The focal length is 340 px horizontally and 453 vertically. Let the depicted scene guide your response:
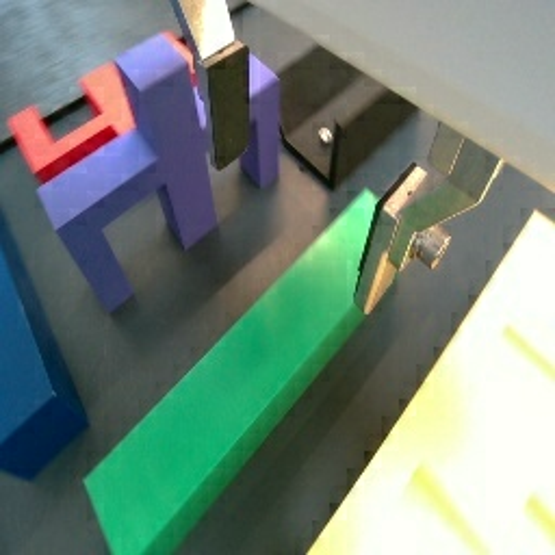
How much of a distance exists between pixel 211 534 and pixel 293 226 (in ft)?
0.54

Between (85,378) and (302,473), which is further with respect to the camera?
(85,378)

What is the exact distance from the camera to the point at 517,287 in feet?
0.56

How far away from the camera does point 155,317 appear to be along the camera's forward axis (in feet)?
0.75

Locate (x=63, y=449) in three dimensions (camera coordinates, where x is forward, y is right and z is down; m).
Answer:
(0.194, -0.119, 0.074)

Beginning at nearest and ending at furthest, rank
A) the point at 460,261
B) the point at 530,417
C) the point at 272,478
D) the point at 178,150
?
1. the point at 530,417
2. the point at 272,478
3. the point at 178,150
4. the point at 460,261

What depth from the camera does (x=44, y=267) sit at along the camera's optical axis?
25.1 centimetres

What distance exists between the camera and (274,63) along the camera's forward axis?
0.36 m

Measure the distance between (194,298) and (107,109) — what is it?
0.15m

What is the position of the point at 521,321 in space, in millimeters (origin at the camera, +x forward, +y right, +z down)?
(161, 120, 15)

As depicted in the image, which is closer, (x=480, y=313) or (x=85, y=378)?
(x=480, y=313)

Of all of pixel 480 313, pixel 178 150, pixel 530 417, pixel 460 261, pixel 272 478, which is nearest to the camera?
pixel 530 417

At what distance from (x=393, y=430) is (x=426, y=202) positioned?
0.07 metres

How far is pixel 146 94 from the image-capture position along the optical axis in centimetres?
17.4

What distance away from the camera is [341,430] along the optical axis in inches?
7.62

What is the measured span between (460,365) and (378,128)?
6.79 inches

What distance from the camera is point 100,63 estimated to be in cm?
34.0

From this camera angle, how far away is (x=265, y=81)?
0.23m

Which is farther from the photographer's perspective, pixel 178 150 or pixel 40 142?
pixel 40 142

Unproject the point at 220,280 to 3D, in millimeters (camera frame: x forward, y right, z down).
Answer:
(241, -36, 0)

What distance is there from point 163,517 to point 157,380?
7.6cm

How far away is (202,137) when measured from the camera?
0.699 ft

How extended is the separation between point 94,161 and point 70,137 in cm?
9.7
